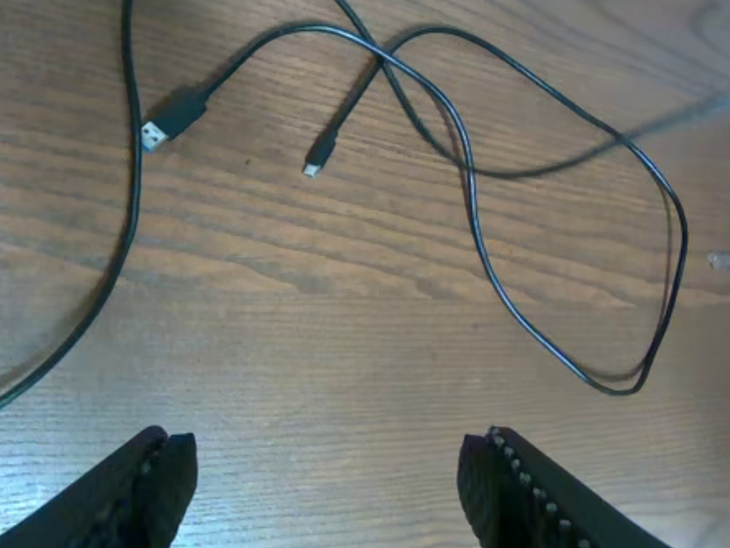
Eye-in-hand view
From the camera, how far is the USB plug at 171,123, in meters? Leave out the unit. Answer: 0.266
Between the point at 81,104 and the USB plug at 171,123, what's the distance, in meters? Leave out the unit. Answer: 0.043
What's the camera depth reading for the point at 433,314, in meters? Leave out the unit. Answer: 0.346
Does the small plug at 314,164 sit beyond the 0.1 metres mark from the camera? Answer: Yes.
More than 0.15 metres between the camera and the point at 340,289? Answer: Yes.
Range to the point at 112,443, in meters? Leave out the unit. Answer: 0.252
I'm checking: the point at 256,17 further than 0.38 metres from the camera? Answer: No.
So how far away from us is the point at 81,104 in this picture, in meters? Leave out the unit. Answer: 0.252
